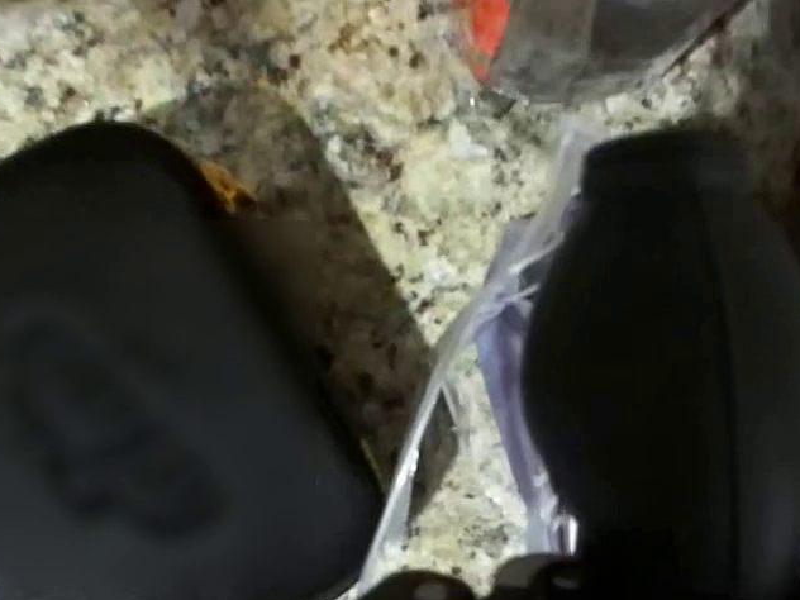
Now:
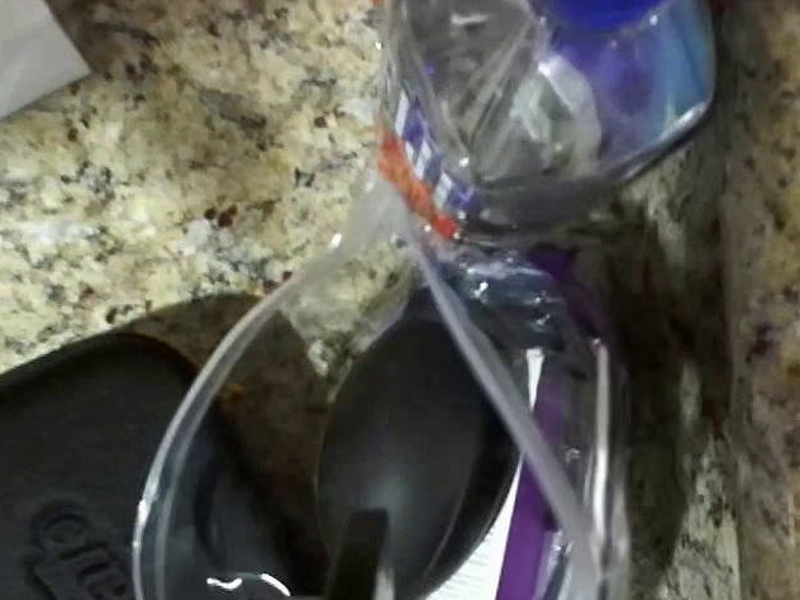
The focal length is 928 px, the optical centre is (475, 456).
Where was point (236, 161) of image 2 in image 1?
out of view
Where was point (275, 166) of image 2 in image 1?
out of view
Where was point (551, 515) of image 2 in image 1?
hidden
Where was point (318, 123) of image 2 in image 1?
out of view
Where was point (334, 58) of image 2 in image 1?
out of view
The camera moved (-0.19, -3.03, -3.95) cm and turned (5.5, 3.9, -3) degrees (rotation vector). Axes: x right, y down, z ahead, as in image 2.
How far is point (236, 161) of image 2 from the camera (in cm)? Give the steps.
In image 1: out of view, so can't triangulate
Depth by eye ≈ 30.8 cm
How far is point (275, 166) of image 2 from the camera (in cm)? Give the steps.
In image 1: out of view, so can't triangulate
Depth by eye ≈ 31.0 cm
